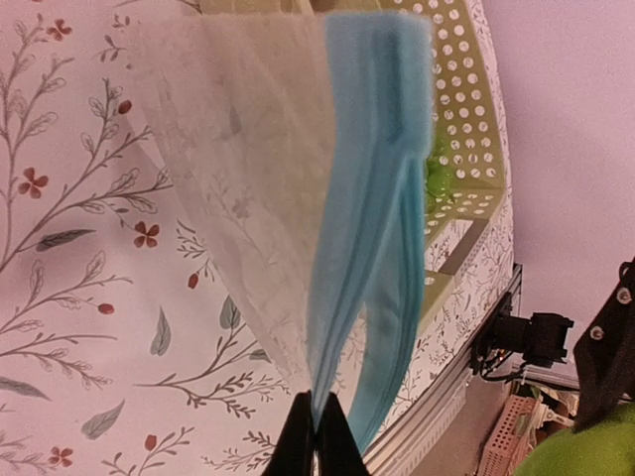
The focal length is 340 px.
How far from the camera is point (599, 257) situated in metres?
0.537

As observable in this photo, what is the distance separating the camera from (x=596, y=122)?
0.464 meters

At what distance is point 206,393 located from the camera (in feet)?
0.588

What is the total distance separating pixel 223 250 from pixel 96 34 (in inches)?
5.33

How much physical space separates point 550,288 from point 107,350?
32.15 inches

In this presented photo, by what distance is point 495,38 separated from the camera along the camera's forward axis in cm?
53.4

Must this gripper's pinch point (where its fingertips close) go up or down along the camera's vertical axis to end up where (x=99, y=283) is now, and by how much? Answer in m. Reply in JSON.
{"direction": "up", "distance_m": 0.028}

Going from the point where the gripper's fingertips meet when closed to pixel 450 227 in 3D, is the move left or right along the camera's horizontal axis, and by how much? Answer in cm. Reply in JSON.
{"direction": "right", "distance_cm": 11.1}

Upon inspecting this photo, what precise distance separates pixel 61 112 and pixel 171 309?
114 millimetres

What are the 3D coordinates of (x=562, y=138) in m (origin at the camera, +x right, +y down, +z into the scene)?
(0.485, -0.187, 0.524)

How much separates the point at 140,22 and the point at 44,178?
0.094 metres

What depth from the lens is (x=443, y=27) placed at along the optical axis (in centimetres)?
24.4

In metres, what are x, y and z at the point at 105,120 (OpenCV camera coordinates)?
(-0.100, -0.054, 0.134)

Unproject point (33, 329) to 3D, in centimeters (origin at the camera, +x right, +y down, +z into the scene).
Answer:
(-13.0, 4.4, 11.4)

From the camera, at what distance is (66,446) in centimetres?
12.0

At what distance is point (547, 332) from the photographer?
1.433ft

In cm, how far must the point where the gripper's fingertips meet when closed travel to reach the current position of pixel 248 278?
10.2

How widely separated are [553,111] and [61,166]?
0.734 metres

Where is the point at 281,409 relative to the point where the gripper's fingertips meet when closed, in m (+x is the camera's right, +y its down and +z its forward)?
(-0.024, 0.073, 0.125)

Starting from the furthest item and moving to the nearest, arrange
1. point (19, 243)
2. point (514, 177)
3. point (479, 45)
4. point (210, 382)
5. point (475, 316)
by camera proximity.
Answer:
point (514, 177) > point (475, 316) > point (479, 45) > point (210, 382) > point (19, 243)

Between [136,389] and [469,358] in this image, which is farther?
[469,358]

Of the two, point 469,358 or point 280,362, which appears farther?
point 469,358

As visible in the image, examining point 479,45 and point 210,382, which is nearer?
point 210,382

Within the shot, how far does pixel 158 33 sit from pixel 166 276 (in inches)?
5.11

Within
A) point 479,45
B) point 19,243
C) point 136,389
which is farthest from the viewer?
point 479,45

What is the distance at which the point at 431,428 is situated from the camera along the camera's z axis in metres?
0.398

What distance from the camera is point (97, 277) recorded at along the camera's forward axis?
13.7 cm
